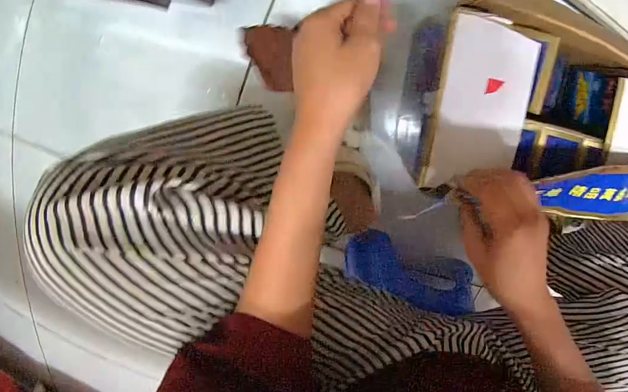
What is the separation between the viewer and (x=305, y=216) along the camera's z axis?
0.781ft

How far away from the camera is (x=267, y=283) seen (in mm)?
249

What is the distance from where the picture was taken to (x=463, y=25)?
309 mm

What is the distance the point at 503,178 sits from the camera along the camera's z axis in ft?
0.861

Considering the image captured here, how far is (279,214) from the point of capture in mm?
242

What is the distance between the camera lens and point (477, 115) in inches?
13.11

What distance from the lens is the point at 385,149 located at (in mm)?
553
